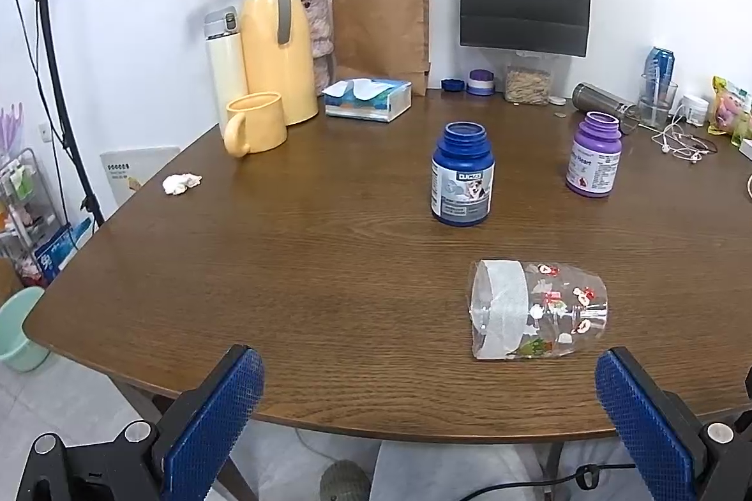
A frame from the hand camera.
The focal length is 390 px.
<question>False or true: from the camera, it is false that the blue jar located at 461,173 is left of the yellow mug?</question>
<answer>True.</answer>
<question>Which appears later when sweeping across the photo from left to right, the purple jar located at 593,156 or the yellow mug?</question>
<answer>The purple jar.</answer>
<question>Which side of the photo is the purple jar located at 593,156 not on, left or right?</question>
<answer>Left.</answer>
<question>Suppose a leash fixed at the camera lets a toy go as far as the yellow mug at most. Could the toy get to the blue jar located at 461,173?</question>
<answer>Yes.</answer>
